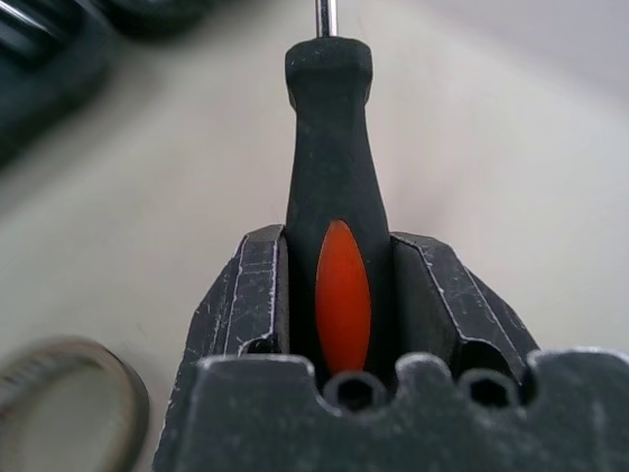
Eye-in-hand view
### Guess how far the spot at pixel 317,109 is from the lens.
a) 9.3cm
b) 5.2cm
a

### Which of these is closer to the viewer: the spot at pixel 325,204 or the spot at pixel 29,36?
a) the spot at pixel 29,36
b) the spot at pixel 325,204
b

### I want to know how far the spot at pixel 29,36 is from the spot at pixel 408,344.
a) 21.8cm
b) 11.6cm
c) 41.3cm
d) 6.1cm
a

